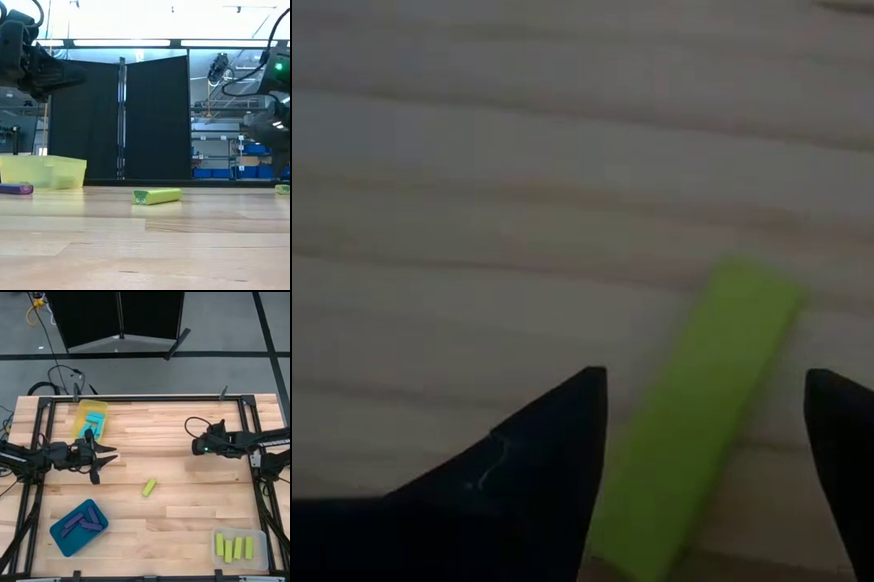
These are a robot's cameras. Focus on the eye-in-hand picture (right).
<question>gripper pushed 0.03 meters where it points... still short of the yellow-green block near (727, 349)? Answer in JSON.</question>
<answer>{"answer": false}</answer>
